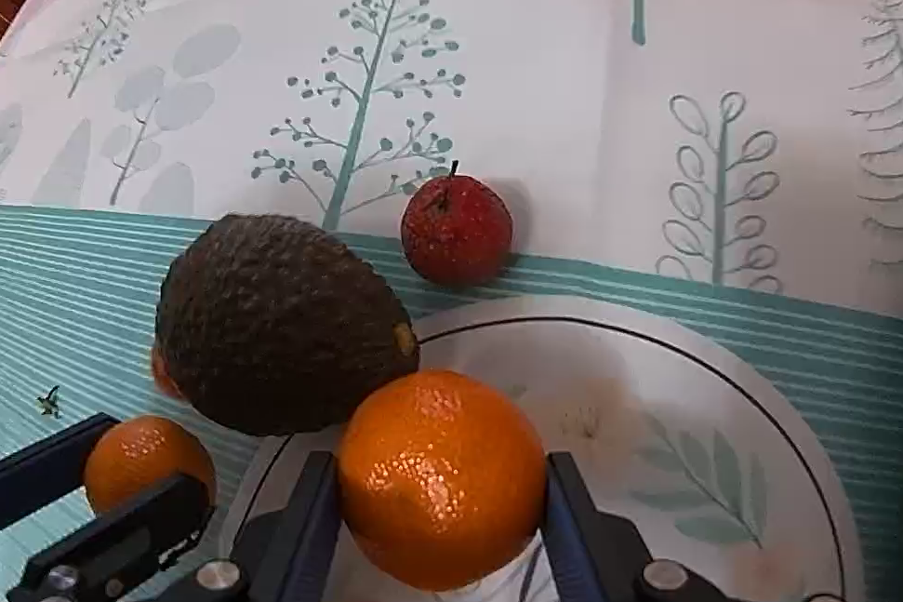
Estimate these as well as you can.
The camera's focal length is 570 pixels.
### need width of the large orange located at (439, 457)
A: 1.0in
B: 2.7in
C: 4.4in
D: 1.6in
D

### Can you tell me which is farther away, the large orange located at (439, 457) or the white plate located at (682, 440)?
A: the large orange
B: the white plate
B

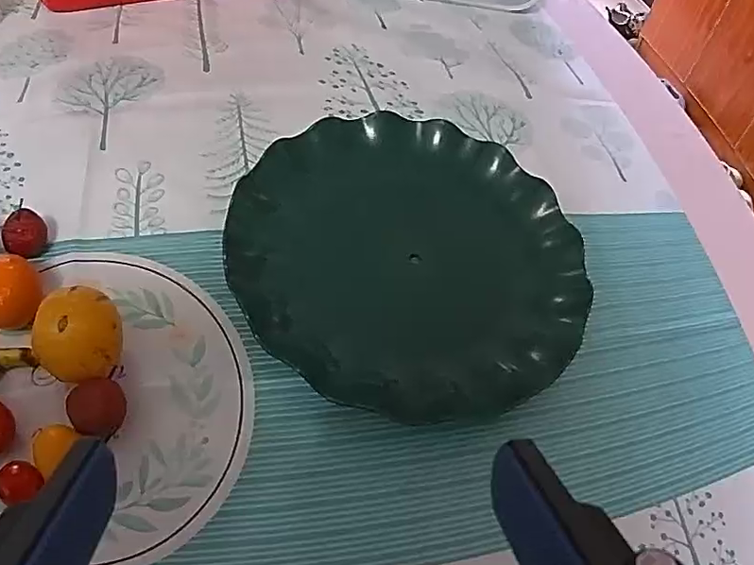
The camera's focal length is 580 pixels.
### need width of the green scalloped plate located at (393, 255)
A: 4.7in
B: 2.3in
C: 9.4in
C

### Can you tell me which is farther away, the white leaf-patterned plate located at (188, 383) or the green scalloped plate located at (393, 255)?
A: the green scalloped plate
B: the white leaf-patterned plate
A

